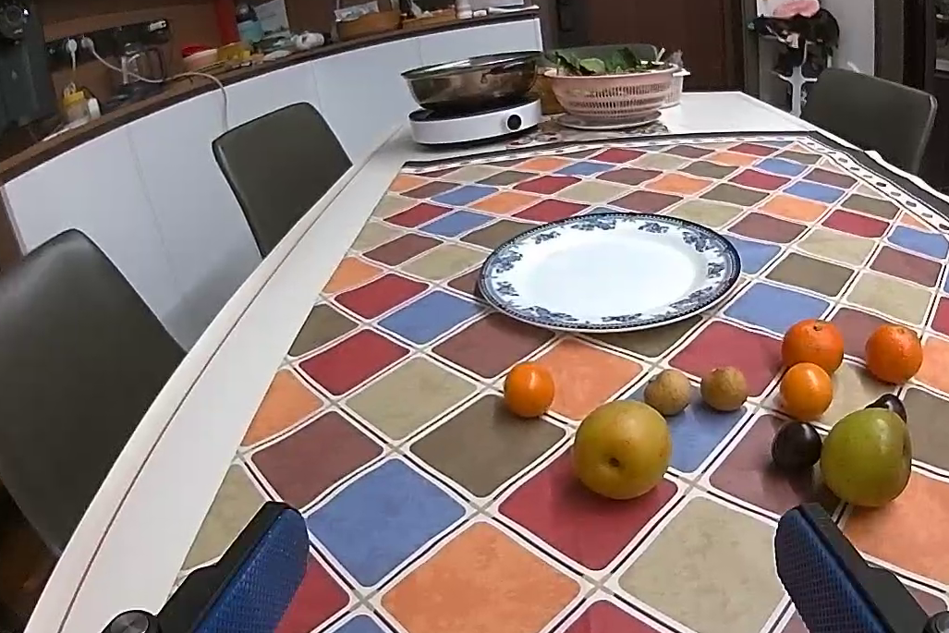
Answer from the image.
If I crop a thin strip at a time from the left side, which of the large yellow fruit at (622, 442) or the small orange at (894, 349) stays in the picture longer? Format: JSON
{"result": "the small orange"}

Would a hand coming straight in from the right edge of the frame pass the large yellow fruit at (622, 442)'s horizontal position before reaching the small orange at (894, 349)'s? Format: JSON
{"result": "no"}

